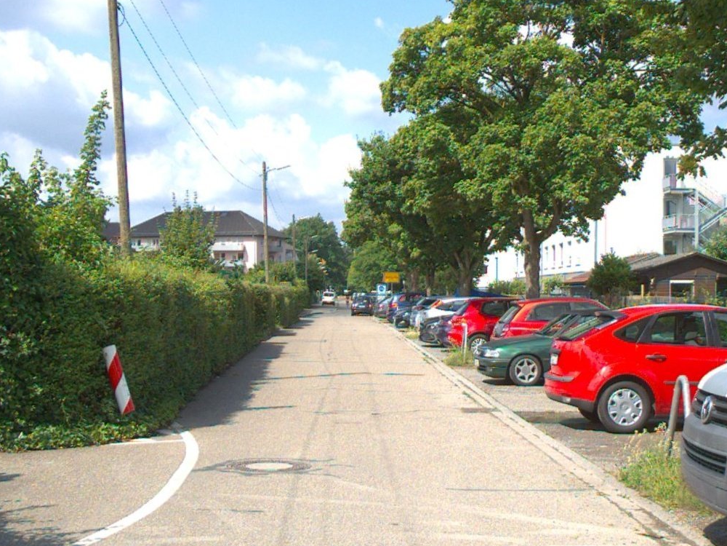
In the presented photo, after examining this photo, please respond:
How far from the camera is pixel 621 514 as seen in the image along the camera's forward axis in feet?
28.0

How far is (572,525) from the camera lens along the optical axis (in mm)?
8011

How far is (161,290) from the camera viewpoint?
49.6 ft

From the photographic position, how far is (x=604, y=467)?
10.8 meters

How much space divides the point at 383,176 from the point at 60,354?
1106 inches

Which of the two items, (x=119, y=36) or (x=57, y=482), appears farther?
(x=119, y=36)

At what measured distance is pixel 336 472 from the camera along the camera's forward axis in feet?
34.2

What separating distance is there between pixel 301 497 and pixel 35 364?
4.24 meters

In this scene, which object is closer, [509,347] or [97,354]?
[97,354]

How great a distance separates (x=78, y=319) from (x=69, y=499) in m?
3.92

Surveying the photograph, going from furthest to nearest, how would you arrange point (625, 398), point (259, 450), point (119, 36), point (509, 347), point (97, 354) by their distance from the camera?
point (509, 347) > point (119, 36) > point (625, 398) > point (97, 354) > point (259, 450)

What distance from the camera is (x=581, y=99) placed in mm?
28400

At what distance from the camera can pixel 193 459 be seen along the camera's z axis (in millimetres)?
10978

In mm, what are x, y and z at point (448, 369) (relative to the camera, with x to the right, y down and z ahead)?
(1810, 1965, 25111)

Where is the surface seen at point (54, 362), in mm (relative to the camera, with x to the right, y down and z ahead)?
(-3278, 901, 12441)

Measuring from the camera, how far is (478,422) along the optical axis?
585 inches

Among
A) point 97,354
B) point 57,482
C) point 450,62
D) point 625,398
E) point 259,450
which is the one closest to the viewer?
point 57,482

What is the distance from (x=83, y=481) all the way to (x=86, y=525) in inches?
76.7

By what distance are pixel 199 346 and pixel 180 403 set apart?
13.2ft

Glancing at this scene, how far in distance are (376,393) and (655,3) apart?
33.5ft

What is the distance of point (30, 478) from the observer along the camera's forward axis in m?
9.85

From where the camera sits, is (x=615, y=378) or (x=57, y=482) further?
(x=615, y=378)

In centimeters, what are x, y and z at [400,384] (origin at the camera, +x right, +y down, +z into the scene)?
(66, 190, 2112)
